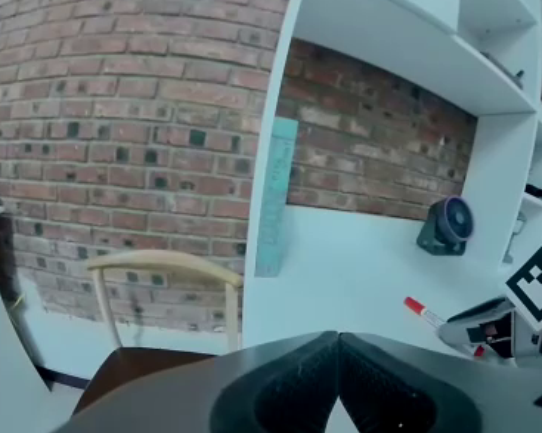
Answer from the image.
How much farther than the spot at 451,274 is the spot at 237,90 from the camera (cm)?
14.0

Measure the straight-line distance from the spot at 237,90 to the spot at 180,312. Give it in cm.
68.8

what's the gap in depth from the spot at 312,346 to the spot at 276,316
Give it in cm.
19.9

Where along the depth axis is the spot at 180,312, counting from the camera (cm)?
72.2

Is it the spot at 491,246 or the spot at 381,278 that's farther from the camera?
spot at 491,246

what's the real distance the spot at 276,316 to the spot at 381,278
Give it in cm.
23.9

How far are the spot at 491,246 and the spot at 312,346 from each other (cm)?
74.9

